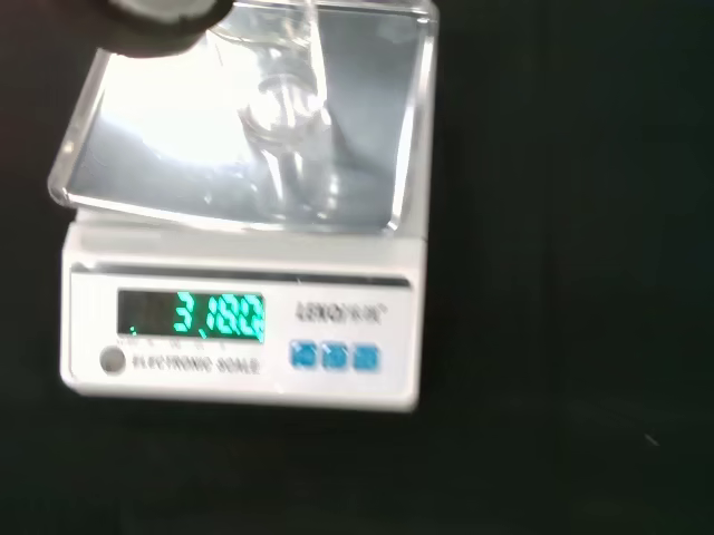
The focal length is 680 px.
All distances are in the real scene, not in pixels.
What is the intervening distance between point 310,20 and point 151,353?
0.707ft

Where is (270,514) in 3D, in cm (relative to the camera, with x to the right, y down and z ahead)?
(-5.0, 13.7, 38.0)

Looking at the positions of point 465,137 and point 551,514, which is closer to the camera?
point 551,514

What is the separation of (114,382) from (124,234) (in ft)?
0.263

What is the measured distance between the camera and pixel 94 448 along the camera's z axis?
1.292 ft

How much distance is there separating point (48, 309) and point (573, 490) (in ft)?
1.050

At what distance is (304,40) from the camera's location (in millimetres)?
404

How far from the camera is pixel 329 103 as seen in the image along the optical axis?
386 millimetres

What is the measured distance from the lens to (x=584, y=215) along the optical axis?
0.426 metres

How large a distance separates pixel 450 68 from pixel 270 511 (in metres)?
0.300

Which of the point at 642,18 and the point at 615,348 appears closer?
the point at 615,348

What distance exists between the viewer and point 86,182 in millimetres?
357

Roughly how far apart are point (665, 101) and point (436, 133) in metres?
0.149

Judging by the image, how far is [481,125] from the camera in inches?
17.55

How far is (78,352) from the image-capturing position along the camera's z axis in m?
0.367

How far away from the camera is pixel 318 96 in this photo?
388 millimetres

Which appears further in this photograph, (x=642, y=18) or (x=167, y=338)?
(x=642, y=18)

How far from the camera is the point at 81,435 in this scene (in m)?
0.396

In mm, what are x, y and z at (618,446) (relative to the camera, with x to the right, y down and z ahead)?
(145, 100, 385)

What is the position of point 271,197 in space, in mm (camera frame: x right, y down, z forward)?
(-47, -38, 360)

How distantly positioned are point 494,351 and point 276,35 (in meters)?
0.228
